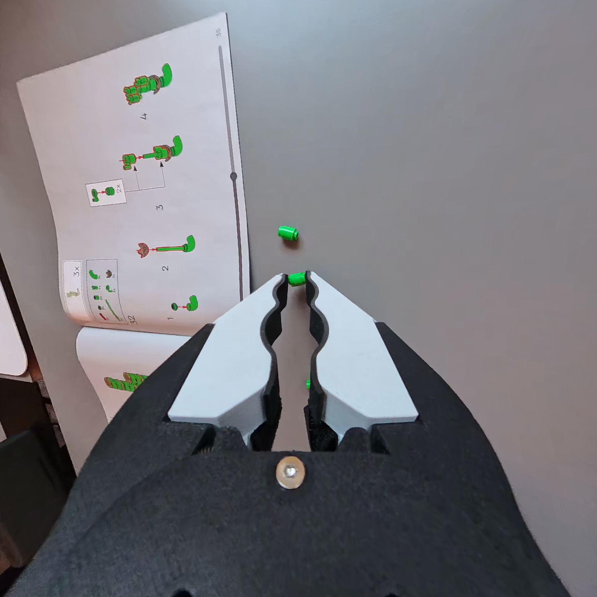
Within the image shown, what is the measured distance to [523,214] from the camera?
123mm

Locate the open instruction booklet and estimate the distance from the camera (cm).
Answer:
(139, 181), 17.8 cm

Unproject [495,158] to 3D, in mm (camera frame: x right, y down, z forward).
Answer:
(95, -68, 121)

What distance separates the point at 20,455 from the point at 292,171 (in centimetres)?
42.4

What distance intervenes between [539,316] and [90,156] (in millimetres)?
307

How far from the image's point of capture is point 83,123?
0.586 ft

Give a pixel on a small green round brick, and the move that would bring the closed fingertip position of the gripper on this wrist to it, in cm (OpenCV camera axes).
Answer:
[296,279], offset (0.0, 0.3, 0.0)

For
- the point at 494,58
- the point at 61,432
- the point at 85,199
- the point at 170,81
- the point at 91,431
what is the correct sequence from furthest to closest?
the point at 61,432
the point at 91,431
the point at 85,199
the point at 170,81
the point at 494,58

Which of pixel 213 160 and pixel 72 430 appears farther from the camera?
pixel 72 430

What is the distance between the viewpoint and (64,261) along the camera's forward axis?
8.33 inches

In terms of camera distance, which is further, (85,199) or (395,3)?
(85,199)

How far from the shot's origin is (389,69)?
0.407 ft

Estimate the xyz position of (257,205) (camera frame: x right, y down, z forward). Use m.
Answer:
(-0.026, -0.059, 0.160)

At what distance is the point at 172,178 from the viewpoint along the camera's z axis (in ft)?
0.559

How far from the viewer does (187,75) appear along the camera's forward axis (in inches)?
5.96

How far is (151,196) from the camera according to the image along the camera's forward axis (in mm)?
178

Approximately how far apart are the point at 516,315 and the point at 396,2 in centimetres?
16.5

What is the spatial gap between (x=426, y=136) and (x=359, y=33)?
2.36 inches

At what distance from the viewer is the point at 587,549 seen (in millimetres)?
155
